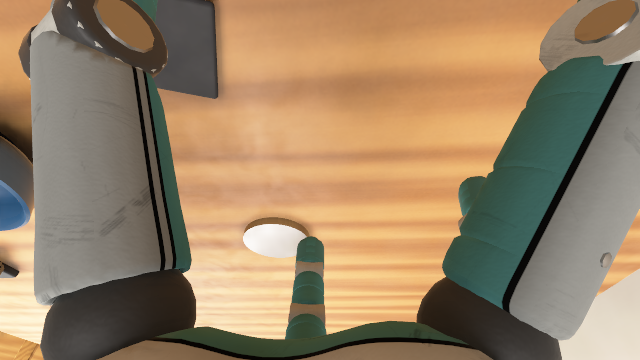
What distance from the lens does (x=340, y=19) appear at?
0.528ft

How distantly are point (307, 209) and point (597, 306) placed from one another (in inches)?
28.08

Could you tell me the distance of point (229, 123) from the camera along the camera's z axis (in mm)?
215

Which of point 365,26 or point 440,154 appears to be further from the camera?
point 440,154

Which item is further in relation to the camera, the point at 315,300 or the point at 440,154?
the point at 440,154

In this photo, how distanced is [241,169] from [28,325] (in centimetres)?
69.1

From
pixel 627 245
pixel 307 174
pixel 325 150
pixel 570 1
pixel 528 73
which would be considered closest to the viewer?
pixel 570 1

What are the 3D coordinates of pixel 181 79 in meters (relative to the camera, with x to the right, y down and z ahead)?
(-0.084, -0.061, 0.184)

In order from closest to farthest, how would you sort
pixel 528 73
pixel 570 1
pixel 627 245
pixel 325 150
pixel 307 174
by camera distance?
pixel 570 1 → pixel 528 73 → pixel 325 150 → pixel 307 174 → pixel 627 245

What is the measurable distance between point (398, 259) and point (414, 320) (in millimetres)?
238

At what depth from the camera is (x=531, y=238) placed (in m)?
0.040

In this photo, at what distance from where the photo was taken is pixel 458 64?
0.585 ft

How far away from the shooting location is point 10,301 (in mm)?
500

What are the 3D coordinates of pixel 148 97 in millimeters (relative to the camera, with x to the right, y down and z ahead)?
(-30, -14, 53)

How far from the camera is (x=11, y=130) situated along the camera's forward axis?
22.3 cm

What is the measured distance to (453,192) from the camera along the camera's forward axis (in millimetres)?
267

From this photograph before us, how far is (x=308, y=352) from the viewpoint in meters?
0.042

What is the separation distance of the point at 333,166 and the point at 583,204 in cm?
20.8

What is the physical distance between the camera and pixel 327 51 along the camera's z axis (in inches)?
6.86

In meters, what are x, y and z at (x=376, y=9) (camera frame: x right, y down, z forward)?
(0.029, -0.088, 0.157)

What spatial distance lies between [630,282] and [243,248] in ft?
2.259

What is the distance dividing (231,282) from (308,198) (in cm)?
22.4

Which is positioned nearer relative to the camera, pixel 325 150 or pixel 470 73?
pixel 470 73
